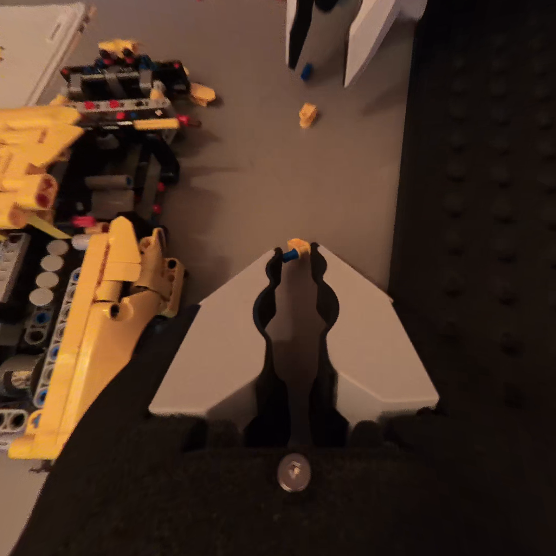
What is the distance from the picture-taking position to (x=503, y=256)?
12.7cm

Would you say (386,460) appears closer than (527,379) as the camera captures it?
Yes

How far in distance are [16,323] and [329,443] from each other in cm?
15.1

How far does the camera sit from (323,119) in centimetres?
19.7

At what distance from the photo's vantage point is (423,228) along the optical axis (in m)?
0.141

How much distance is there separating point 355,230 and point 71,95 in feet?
0.691

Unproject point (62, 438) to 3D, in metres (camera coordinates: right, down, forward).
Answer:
(-0.073, 0.055, 0.105)

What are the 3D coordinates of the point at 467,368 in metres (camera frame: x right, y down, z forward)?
(0.082, 0.039, 0.115)

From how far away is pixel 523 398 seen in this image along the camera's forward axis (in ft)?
0.354

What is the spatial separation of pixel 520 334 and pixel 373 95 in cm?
18.0

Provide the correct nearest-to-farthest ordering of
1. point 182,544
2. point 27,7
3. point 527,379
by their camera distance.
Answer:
point 182,544 < point 527,379 < point 27,7

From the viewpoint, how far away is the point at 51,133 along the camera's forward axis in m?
0.129

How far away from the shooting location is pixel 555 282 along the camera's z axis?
0.120 m

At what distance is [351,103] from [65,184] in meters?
0.186

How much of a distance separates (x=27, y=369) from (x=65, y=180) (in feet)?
0.316

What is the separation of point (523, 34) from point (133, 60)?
263 mm

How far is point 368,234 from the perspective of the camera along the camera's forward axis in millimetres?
164

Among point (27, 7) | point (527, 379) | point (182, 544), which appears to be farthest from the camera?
point (27, 7)

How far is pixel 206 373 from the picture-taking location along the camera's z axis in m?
0.073

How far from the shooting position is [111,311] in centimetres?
12.5

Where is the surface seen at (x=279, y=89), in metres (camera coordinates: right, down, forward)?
(0.003, -0.143, 0.213)

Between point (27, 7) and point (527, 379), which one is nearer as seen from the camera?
point (527, 379)
